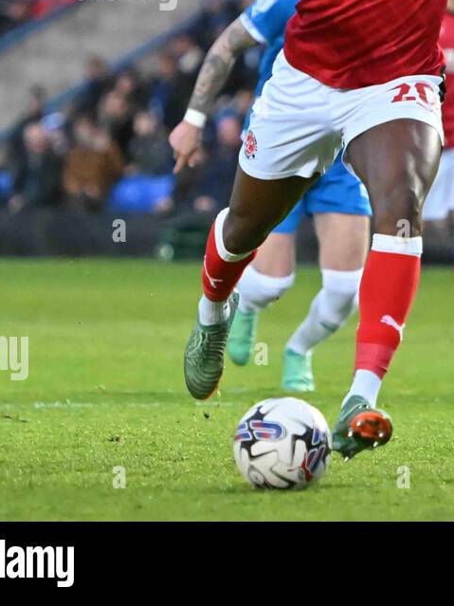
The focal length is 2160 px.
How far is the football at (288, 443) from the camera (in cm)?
652.7
